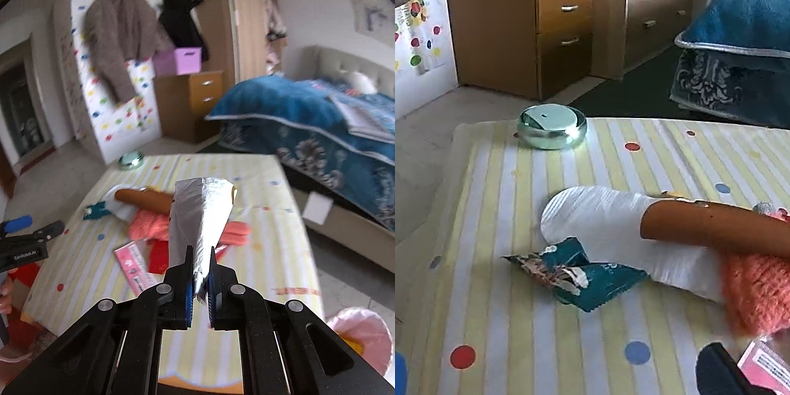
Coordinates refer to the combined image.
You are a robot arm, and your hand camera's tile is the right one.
(1) Grasp planning: width of the round green tin near (x=551, y=125)?
[A] 6.9cm [B] 10.7cm
Solution: A
(2) What's the range from the camera to the torn teal snack wrapper near (x=582, y=277)?
[A] 44.1cm [B] 20.6cm [C] 9.6cm
Solution: B
